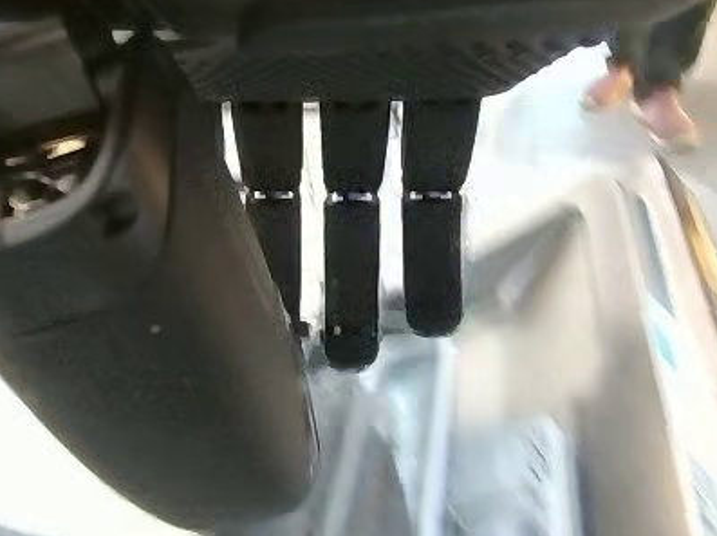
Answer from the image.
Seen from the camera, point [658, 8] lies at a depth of 0.055 meters.
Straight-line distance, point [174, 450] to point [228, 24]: 0.049 meters.
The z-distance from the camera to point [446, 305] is 0.143 meters.
